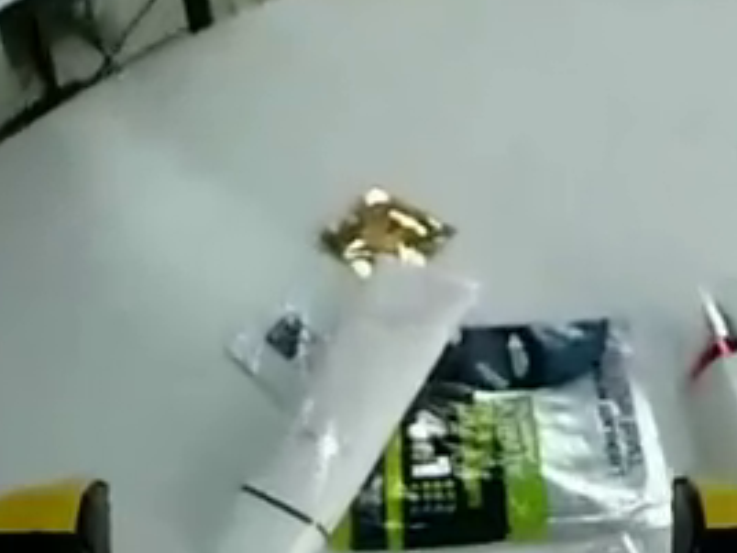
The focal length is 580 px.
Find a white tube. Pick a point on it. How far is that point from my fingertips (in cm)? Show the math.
Where the fingertips would meet: pixel (436, 467), depth: about 12.8 cm
White tube: pixel (402, 320), depth: about 29.4 cm
Ahead = object depth - fingertip depth = 29.4 - 12.8 = 16.6 cm
Right of the fingertips: about -0.4 cm
Down from the fingertips: about -0.9 cm
Total distance = sqrt(ahead^2 + right^2 + down^2) = sqrt(16.6^2 + (-0.4)^2 + (-0.9)^2) = 16.6 cm
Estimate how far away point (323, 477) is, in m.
0.226
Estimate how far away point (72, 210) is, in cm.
37.4
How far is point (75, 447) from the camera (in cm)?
25.5
